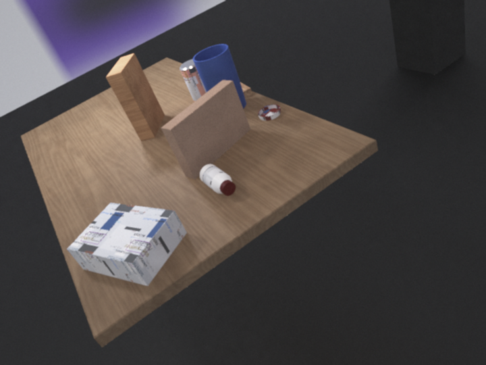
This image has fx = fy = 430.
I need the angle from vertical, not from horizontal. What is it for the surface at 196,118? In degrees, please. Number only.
0

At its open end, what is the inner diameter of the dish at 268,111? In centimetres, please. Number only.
5

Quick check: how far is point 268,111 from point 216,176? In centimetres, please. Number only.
31

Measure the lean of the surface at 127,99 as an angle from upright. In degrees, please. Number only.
0

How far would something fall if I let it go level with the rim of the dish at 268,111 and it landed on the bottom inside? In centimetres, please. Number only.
1

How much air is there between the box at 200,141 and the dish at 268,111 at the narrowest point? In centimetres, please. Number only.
4

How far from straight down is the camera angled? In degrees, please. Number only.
56

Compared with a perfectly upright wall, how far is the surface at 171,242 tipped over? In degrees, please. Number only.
0

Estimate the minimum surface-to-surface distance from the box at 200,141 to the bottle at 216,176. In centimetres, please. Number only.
4

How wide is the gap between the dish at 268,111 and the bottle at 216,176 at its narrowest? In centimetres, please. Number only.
22

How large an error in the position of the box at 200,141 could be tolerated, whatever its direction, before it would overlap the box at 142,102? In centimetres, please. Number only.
25

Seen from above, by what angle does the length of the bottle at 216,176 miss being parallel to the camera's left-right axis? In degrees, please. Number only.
57

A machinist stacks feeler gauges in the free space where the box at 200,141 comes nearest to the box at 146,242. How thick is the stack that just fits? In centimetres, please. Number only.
15

